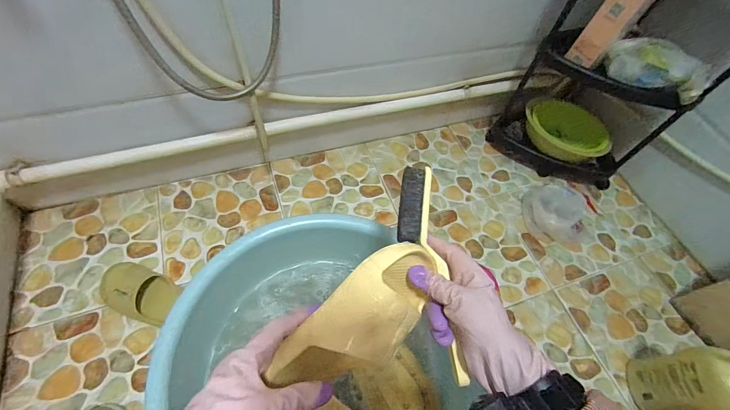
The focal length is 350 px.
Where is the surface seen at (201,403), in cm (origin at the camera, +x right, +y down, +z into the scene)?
(-13.9, 16.9, 29.3)

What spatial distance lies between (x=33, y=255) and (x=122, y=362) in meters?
0.361

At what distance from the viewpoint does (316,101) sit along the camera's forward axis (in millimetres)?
962

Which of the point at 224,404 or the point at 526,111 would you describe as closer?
the point at 224,404

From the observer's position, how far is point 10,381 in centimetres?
68.2

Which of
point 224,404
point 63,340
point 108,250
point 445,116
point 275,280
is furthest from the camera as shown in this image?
point 445,116

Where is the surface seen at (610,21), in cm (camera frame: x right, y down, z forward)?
(51.1, -38.3, 71.8)

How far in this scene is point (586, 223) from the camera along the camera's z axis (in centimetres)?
96.3

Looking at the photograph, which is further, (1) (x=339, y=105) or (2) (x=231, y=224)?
(1) (x=339, y=105)

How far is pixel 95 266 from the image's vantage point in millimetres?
821

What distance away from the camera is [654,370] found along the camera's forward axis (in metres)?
0.680

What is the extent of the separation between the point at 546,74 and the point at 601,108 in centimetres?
22.3

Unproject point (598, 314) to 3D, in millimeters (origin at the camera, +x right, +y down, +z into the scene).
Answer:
(566, 265, 836)

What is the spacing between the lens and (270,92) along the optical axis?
31.62 inches

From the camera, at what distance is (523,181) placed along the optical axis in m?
1.074

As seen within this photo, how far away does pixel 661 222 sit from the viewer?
96.4 cm

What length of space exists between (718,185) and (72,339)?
59.59 inches

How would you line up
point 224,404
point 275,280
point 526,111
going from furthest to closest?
point 526,111 > point 275,280 > point 224,404

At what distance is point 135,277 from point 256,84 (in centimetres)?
49.7

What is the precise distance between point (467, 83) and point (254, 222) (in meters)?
0.711

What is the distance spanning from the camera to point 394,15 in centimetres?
92.1

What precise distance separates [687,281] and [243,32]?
46.61 inches
